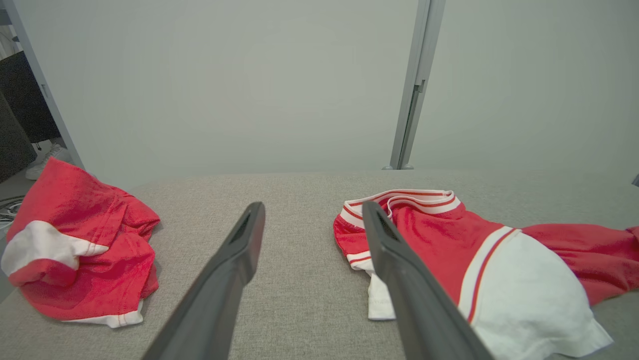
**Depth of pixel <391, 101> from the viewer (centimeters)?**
70.3 centimeters

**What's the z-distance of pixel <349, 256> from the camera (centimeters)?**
26.2 centimeters

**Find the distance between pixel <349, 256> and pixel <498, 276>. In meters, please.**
0.140 meters

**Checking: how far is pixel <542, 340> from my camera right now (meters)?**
0.191 meters

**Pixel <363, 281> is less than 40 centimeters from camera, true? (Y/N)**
Y

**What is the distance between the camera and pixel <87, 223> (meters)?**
0.239 meters

